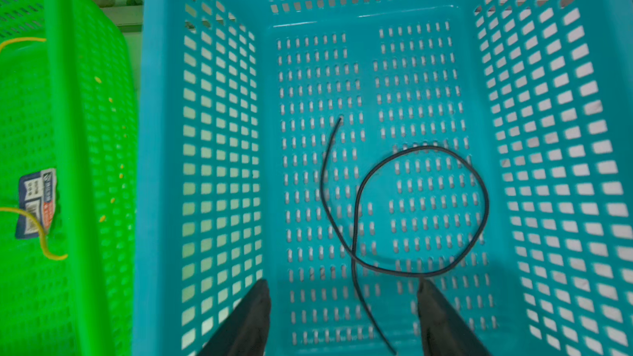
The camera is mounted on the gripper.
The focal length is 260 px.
[request] where's the perforated blue basket seen at (462,36) from the tool tip, lateral vertical and depth
Give it in cm.
[reply] Right by 10.8 centimeters, up by 6.7 centimeters, forward by 19.9 centimeters
[request] Hand frame: the green basket seen at (56,118)'s up/down offset from the tool axis? Give it in cm.
[reply] Up by 3.7 centimeters
[request] how far sideways is the green basket seen at (56,118) from the tool tip
Give it in cm.
[reply] Left by 16.1 centimeters
